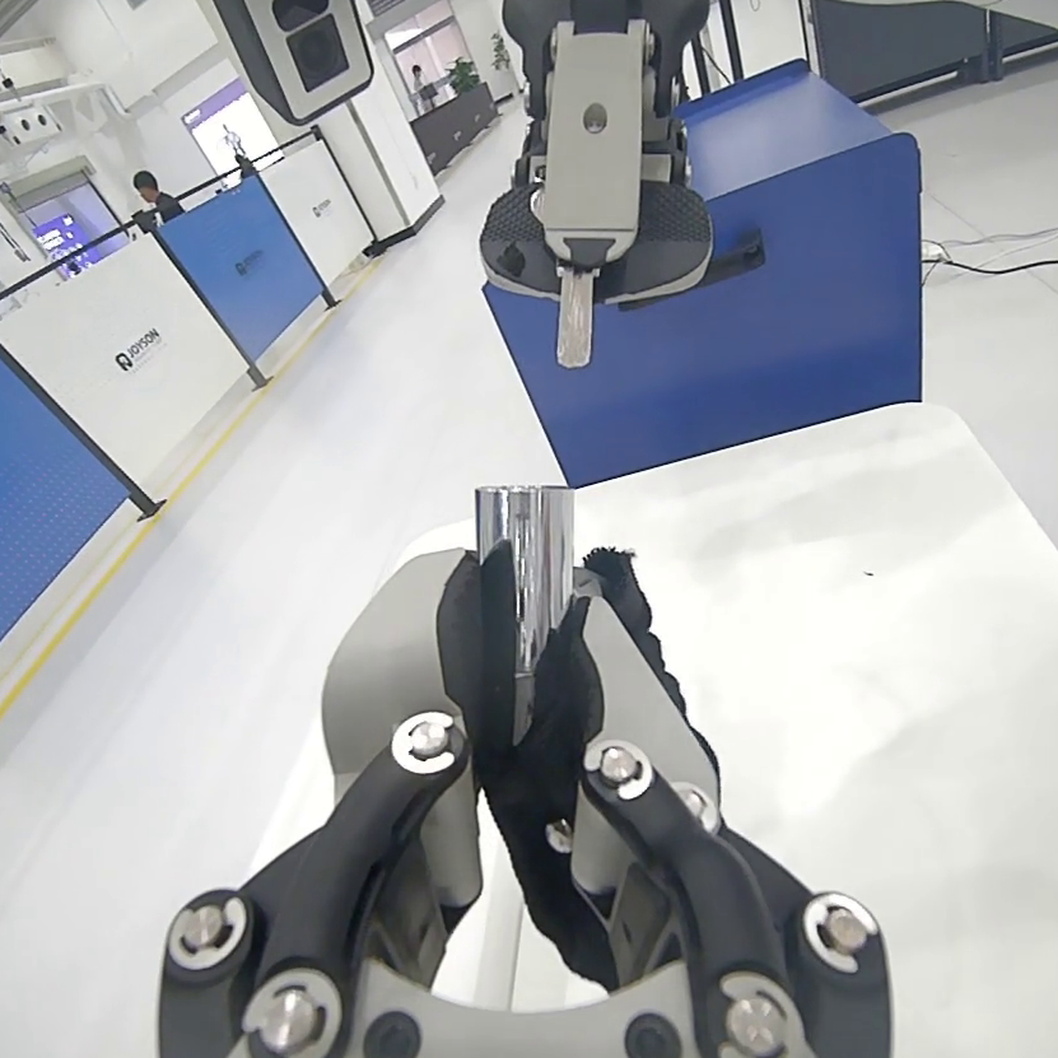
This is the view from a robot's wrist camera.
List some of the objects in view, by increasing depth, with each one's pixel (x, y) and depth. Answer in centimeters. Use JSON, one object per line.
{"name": "blue box", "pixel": [829, 325], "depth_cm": 58.8}
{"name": "blue barrier panel", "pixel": [238, 251], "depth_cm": 416.2}
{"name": "white barrier panel", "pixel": [308, 187], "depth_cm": 500.1}

